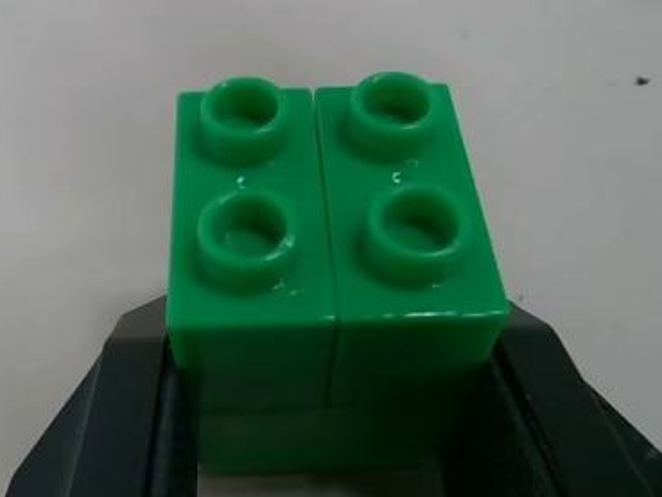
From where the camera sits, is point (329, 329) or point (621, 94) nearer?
point (329, 329)

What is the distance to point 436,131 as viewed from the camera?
84 millimetres

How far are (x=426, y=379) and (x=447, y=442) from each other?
0.64 inches

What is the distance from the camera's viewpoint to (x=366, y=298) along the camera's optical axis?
71 mm

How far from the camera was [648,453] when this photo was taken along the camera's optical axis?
6.7 centimetres

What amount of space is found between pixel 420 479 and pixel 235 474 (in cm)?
2.3

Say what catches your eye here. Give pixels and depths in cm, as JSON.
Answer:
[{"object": "green cube", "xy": [336, 237], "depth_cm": 7.5}]

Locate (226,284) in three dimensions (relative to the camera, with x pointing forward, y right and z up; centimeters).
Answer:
(7.0, -1.0, -0.4)

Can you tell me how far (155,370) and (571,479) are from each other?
41 millimetres

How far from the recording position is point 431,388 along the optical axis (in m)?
0.08

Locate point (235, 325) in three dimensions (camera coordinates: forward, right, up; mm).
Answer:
(69, -9, -8)

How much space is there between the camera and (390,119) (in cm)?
8.7

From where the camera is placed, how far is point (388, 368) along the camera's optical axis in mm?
75

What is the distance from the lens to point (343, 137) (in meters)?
0.08

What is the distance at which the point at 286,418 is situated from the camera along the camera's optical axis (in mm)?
83

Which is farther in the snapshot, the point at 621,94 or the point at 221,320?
the point at 621,94

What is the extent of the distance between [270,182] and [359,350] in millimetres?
21
